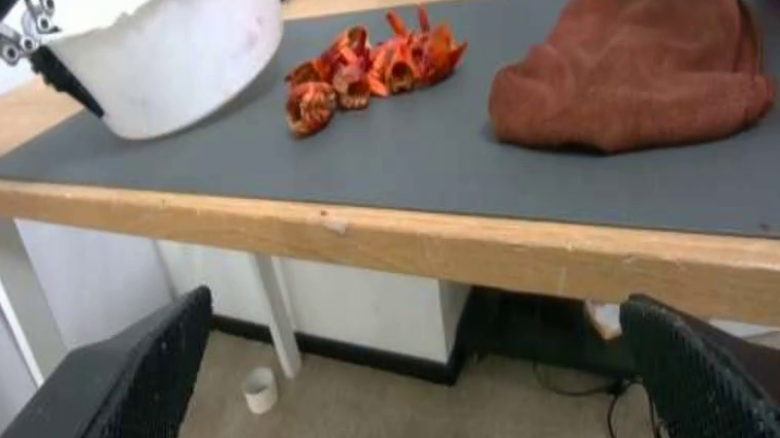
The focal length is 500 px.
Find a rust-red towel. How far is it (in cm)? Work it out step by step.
Pixel: (647, 63)
Edges: (493, 85), (760, 47)
Size in the image = sqrt((760 - 493)^2 + (85 - 47)^2) = 270 px
Real size ≈ 16.7 cm
Distance from the camera = focal length * real size / size in the image = 500 * 16.7 / 270 = 30.9 cm
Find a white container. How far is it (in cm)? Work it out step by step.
Pixel: (172, 58)
Edges: (84, 84), (279, 0)
Size in the image = sqrt((279 - 84)^2 + (84 - 0)^2) = 212 px
Real size ≈ 18.7 cm
Distance from the camera = focal length * real size / size in the image = 500 * 18.7 / 212 = 44.1 cm
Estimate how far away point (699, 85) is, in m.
0.26
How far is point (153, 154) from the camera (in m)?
0.42
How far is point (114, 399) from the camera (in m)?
0.08
